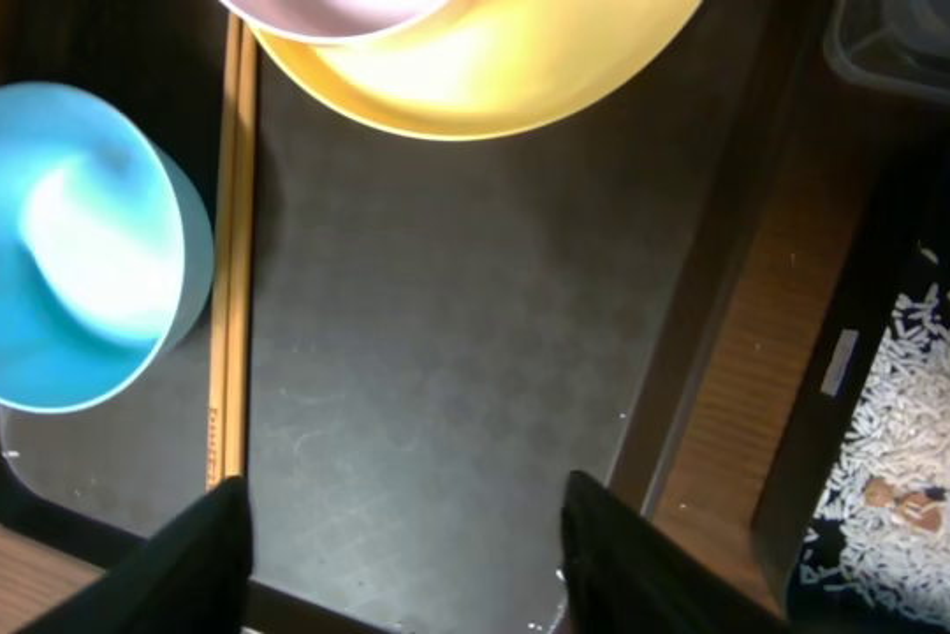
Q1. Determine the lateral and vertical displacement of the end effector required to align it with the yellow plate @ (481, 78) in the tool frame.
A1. right 1.2 inches, up 2.5 inches

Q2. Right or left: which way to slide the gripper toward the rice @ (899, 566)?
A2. right

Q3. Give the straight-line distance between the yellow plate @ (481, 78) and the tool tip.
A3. 7.0 inches

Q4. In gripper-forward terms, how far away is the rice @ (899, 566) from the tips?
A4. 3.2 inches

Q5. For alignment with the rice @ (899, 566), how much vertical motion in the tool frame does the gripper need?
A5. down 3.9 inches

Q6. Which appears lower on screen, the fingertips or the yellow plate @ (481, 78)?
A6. the fingertips

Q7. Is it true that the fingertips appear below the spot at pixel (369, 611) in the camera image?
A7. no

